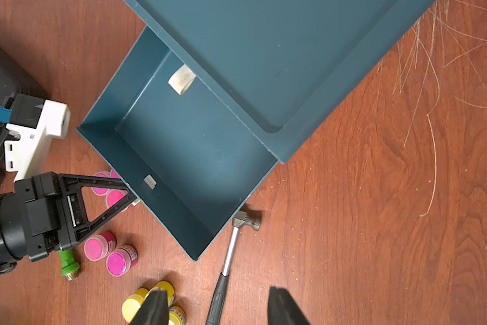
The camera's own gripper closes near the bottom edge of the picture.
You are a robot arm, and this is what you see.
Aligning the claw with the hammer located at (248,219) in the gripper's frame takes 3.6 cm right and 15.7 cm down.
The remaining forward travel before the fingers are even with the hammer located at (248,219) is 23.1 cm.
